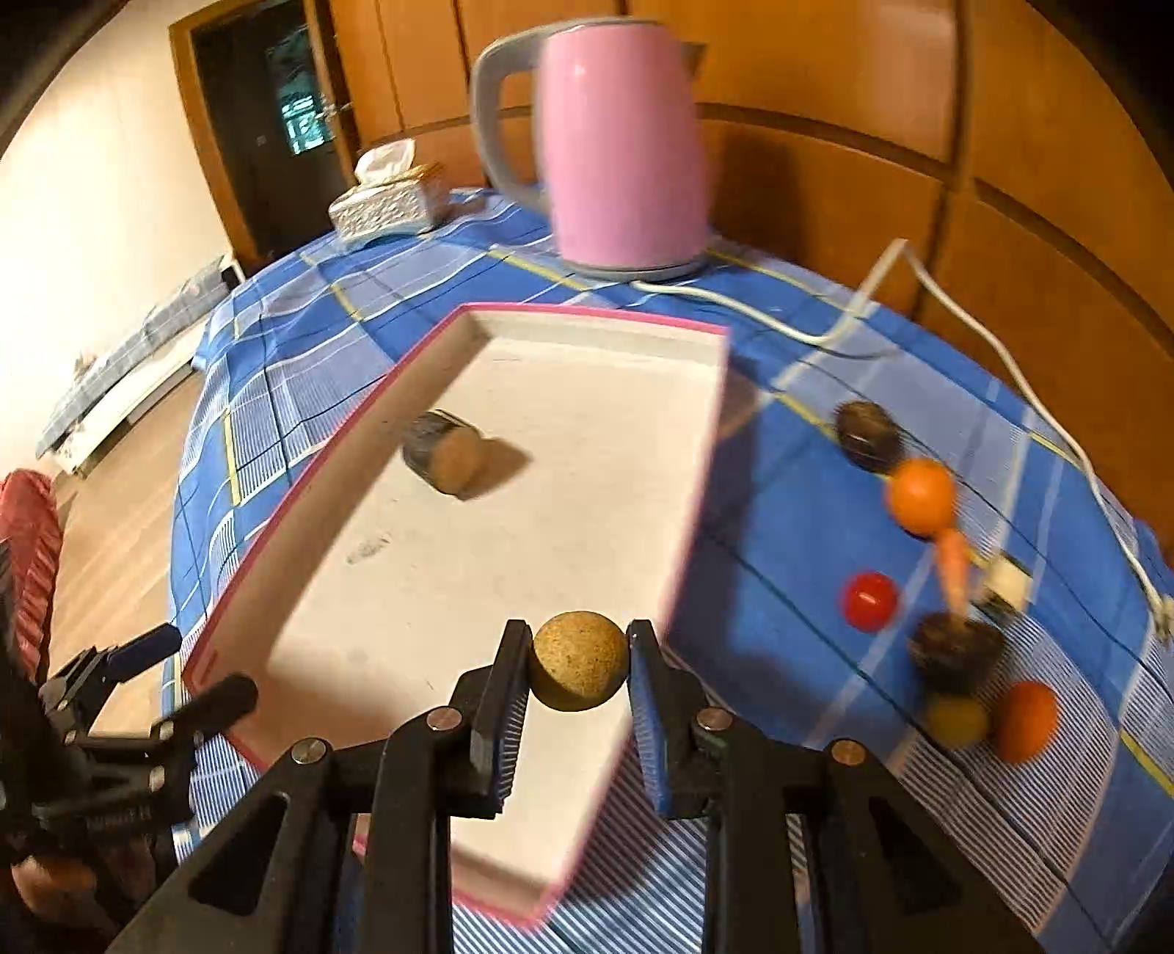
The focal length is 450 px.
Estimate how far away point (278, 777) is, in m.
0.054
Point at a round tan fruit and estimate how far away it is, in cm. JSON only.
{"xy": [579, 660], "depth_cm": 10.3}
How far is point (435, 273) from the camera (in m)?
0.425
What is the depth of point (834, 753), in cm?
6.4
